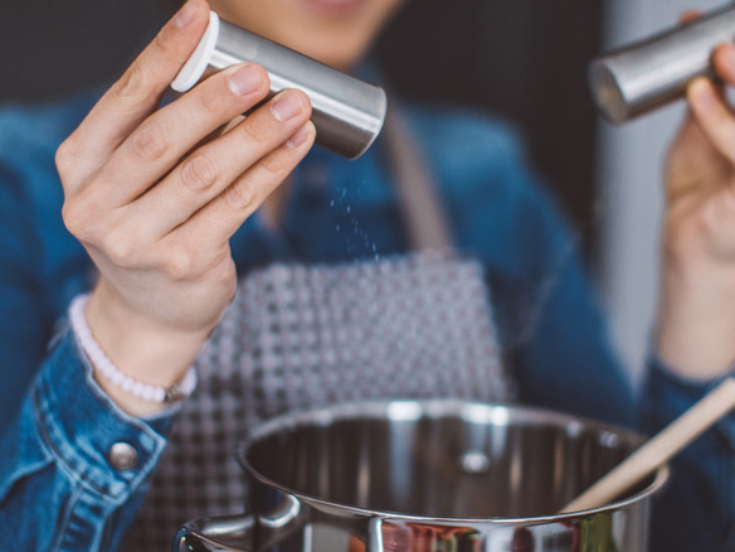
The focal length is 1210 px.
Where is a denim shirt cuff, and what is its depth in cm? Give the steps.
Position in the image: (93, 425)
Endpoints: (47, 363), (140, 485)
Apparent span = √((140 − 47)² + (485 − 363)²) = 153 px
Physical span ≈ 7.9 cm
Depth = focal length × physical span / apparent span = 1210 × 7.9 / 153 = 62.5 cm
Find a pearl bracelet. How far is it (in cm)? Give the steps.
Position in the image: (115, 371)
Endpoints: (69, 320), (178, 401)
Apparent span = √((178 − 69)² + (401 − 320)²) = 136 px
Physical span ≈ 6.9 cm
Depth = focal length × physical span / apparent span = 1210 × 6.9 / 136 = 61.4 cm
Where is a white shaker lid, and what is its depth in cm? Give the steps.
Position in the image: (198, 57)
Endpoints: (179, 92), (218, 15)
Apparent span = √((218 − 179)² + (92 − 15)²) = 86 px
Physical span ≈ 4.0 cm
Depth = focal length × physical span / apparent span = 1210 × 4.0 / 86 = 56.3 cm
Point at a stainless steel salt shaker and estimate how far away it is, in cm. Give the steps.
Position in the image: (295, 69)
Endpoints: (201, 39), (380, 125)
Apparent span = √((380 − 201)² + (125 − 39)²) = 199 px
Physical span ≈ 9.5 cm
Depth = focal length × physical span / apparent span = 1210 × 9.5 / 199 = 57.8 cm
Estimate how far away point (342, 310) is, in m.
0.90
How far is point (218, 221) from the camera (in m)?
0.58
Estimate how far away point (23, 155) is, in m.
0.96
